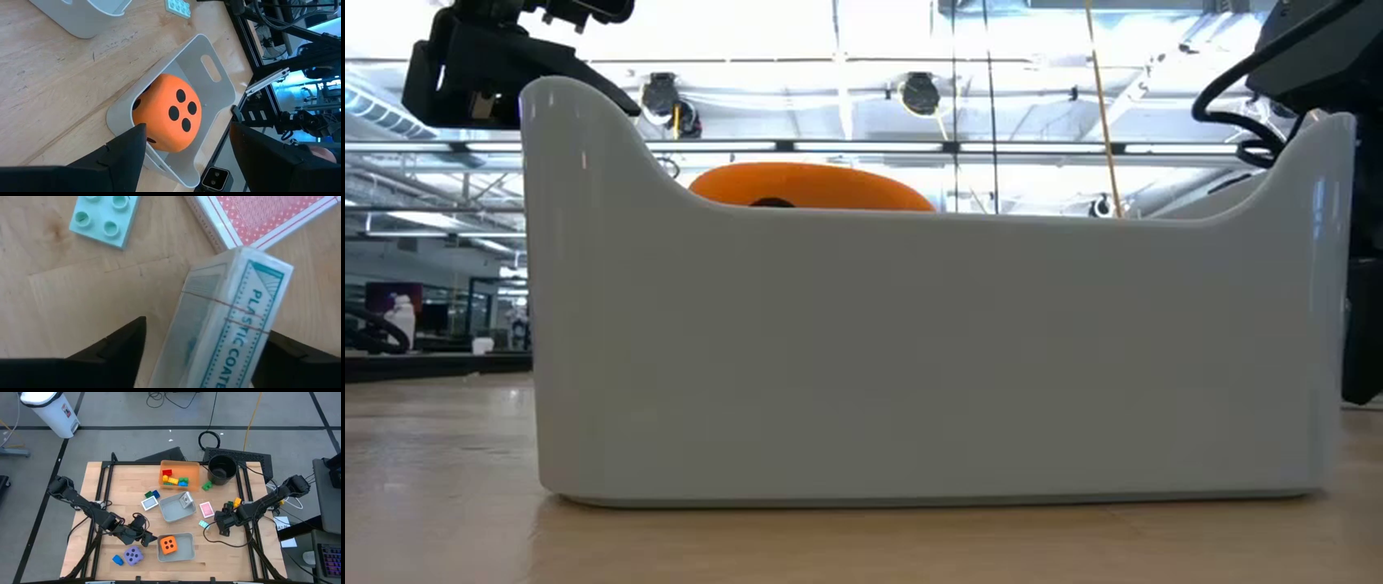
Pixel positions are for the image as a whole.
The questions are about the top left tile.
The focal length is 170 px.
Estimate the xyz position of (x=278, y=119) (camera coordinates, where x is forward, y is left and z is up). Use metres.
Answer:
(0.646, -0.402, -0.081)

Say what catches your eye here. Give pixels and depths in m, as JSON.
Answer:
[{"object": "orange die", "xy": [167, 115], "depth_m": 0.191}]

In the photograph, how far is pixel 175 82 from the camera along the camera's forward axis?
211 mm

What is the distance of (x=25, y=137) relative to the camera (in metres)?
0.169

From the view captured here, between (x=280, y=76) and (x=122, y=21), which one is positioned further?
(x=280, y=76)

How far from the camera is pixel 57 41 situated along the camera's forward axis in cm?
20.1

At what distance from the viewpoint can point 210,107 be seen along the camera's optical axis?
332 millimetres

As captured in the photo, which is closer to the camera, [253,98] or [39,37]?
[39,37]

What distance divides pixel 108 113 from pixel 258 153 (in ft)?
0.629

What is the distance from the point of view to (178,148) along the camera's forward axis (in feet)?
0.676

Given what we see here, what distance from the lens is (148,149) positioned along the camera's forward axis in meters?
0.180

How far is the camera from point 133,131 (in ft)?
0.295

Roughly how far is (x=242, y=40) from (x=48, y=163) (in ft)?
1.895

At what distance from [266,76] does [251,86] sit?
5.8cm

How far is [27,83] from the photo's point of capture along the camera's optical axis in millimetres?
177

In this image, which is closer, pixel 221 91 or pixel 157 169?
pixel 157 169

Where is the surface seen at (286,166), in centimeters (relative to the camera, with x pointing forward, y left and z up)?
(6.0, -4.0, -2.4)

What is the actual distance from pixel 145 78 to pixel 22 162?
15.8cm
